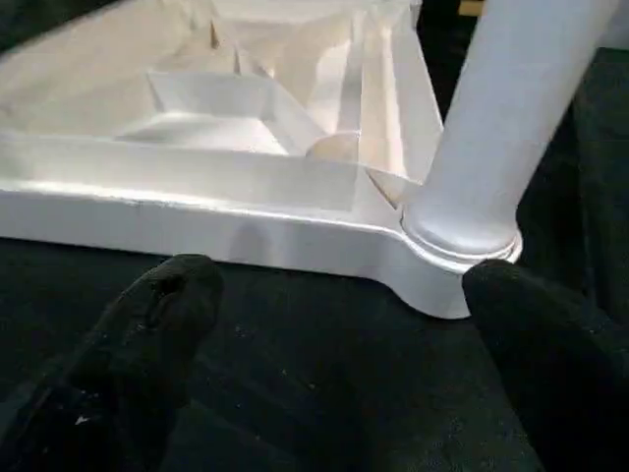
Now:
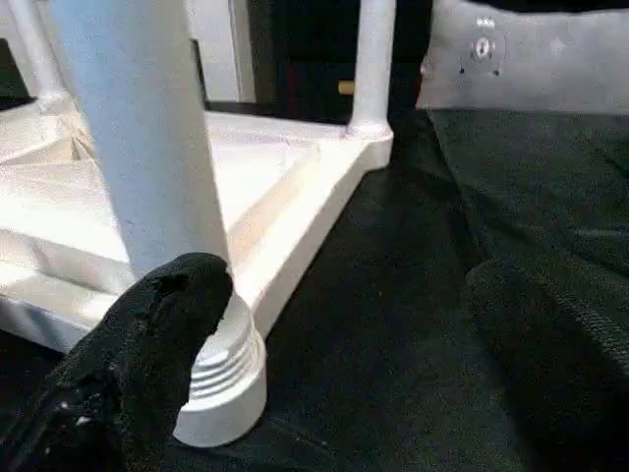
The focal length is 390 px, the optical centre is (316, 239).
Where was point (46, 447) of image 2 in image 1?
on the gripper
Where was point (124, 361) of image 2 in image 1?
on the gripper
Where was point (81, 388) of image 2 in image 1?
on the gripper
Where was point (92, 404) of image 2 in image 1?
on the gripper
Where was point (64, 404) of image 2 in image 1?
on the gripper
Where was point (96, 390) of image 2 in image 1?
on the gripper
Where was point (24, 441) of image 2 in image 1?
on the gripper
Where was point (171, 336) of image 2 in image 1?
on the gripper
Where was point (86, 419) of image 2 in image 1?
on the gripper
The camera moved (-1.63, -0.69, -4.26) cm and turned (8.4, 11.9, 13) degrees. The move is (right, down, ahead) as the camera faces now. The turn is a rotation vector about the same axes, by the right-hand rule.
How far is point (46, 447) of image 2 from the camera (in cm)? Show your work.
Match in image 1: it moves with the camera, so can't triangulate
Estimated depth: about 5.3 cm
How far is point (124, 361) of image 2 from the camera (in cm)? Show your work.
Match in image 1: it moves with the camera, so can't triangulate
Estimated depth: about 6.5 cm
